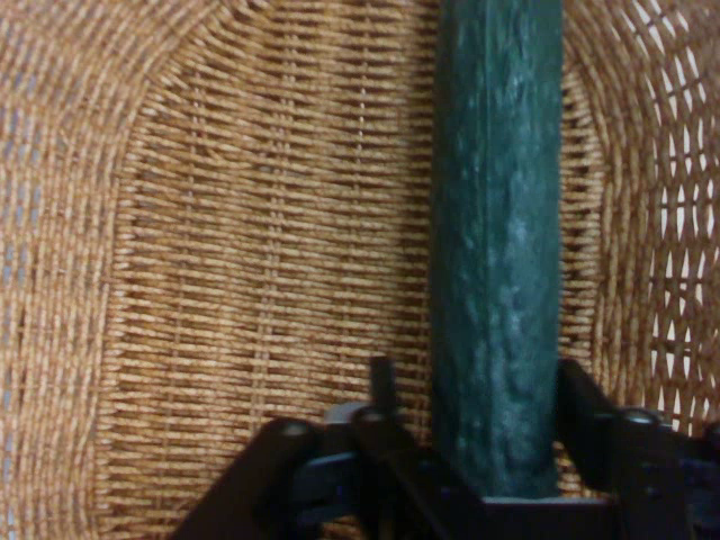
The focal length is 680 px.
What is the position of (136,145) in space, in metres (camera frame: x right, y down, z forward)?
(-0.081, -0.045, 0.247)

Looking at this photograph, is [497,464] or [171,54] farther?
[171,54]

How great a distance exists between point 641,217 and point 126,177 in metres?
0.176

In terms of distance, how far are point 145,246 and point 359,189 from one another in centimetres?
8.0

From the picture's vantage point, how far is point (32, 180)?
23.6 cm

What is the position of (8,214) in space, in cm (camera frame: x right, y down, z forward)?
(-11.9, -1.9, 23.3)

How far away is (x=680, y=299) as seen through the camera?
0.202 meters

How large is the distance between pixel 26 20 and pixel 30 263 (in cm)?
8.1

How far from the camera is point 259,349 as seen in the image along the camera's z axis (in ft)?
0.791

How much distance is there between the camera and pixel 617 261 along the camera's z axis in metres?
0.219

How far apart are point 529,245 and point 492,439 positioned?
0.052m

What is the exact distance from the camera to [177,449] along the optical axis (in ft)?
0.794

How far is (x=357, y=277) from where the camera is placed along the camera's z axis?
0.240 metres

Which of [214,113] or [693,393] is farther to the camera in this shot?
[214,113]

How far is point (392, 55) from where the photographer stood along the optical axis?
0.242 m

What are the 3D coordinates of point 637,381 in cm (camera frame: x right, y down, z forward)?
(8.6, 3.5, 21.4)

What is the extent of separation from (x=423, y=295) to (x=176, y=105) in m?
0.113

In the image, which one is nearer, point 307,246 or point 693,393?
point 693,393

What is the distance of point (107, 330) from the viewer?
9.64 inches

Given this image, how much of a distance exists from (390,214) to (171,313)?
0.086 m

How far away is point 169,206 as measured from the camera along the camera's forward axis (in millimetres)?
249
